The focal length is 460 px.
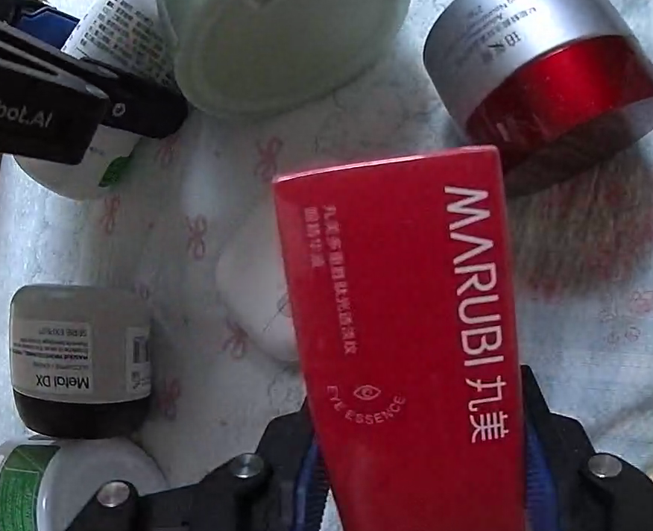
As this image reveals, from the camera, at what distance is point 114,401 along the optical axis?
131 mm

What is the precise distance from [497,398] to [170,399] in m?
0.12

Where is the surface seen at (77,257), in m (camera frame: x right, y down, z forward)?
(-0.111, -0.003, 0.180)

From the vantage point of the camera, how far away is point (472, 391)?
3.07 inches

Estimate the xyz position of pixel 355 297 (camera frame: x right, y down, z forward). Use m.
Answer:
(0.005, 0.005, 0.080)

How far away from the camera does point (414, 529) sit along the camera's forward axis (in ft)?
0.28

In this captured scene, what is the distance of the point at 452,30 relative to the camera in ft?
0.29

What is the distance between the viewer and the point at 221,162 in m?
0.15

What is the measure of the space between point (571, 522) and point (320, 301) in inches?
2.28

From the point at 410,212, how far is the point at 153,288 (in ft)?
0.39

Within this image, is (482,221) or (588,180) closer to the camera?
(482,221)

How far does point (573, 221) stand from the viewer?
0.11 meters

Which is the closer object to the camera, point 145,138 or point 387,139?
point 387,139

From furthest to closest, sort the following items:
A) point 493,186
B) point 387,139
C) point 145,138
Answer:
1. point 145,138
2. point 387,139
3. point 493,186

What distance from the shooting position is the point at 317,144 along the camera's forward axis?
5.60 inches

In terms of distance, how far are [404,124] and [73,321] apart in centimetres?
11.8

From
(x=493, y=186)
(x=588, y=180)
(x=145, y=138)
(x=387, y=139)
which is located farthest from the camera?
(x=145, y=138)

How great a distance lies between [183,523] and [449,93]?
104mm

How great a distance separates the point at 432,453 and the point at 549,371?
5.1cm

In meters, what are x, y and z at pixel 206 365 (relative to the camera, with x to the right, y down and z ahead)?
(-0.043, 0.034, 0.153)

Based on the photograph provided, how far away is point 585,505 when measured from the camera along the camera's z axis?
0.06 meters

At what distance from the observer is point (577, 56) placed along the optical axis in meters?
0.07

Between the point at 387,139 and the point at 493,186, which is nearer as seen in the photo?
the point at 493,186
